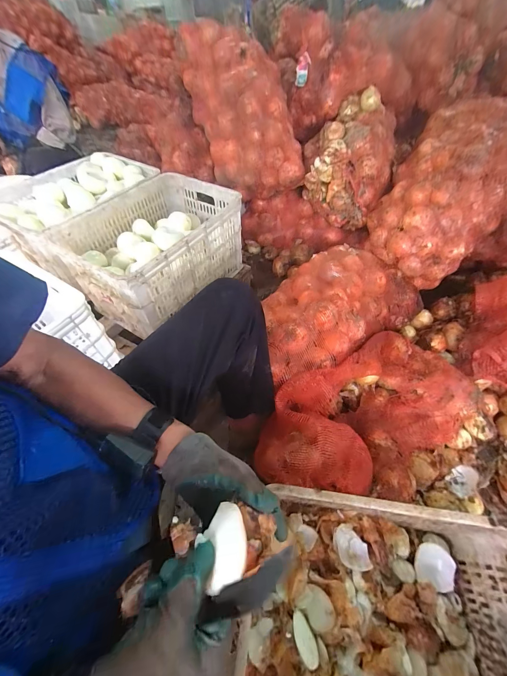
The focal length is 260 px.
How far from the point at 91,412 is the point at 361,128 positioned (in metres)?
1.163

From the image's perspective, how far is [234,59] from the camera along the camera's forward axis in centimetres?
93.3

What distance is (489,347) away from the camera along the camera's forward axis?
2.583 feet

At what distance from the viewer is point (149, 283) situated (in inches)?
27.22

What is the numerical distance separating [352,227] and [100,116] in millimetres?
2073

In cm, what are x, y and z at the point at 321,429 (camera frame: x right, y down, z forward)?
(16.0, 21.6, 61.6)

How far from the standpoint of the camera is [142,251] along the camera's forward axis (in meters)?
0.741

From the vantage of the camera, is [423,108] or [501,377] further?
[423,108]

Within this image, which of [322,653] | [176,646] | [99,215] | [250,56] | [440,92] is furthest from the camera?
[440,92]

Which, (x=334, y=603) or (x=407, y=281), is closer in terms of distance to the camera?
(x=334, y=603)

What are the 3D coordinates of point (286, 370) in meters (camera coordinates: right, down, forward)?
(0.086, 0.085, 0.687)

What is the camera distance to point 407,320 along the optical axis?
0.936m

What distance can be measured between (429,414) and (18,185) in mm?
1501

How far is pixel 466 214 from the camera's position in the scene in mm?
855

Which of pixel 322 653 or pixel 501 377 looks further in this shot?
pixel 501 377

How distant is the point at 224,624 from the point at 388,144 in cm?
132.6

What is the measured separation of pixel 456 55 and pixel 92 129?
2309 mm

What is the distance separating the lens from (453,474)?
2.292ft

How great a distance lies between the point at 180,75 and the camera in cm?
105.9

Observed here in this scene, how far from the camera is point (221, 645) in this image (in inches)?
8.70

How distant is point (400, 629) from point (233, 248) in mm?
1076

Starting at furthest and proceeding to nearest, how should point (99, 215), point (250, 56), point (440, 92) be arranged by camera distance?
point (440, 92), point (250, 56), point (99, 215)

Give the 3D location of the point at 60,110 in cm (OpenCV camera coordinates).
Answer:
(-80.1, -94.5, 109.2)
